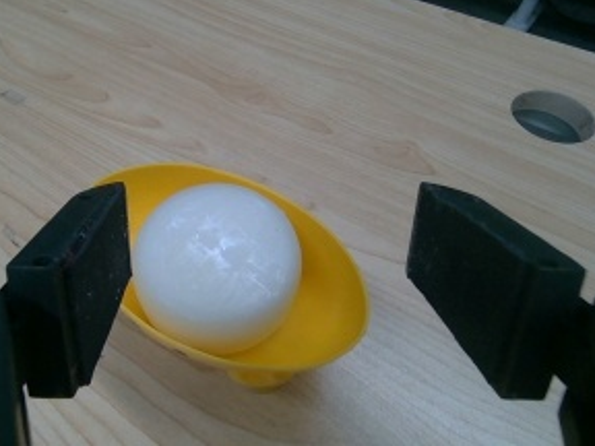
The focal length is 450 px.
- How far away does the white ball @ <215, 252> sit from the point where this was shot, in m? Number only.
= 0.165
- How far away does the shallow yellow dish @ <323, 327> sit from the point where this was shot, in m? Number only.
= 0.174
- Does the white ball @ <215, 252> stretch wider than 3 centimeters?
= Yes
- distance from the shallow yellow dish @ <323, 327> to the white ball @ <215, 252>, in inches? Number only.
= 2.0
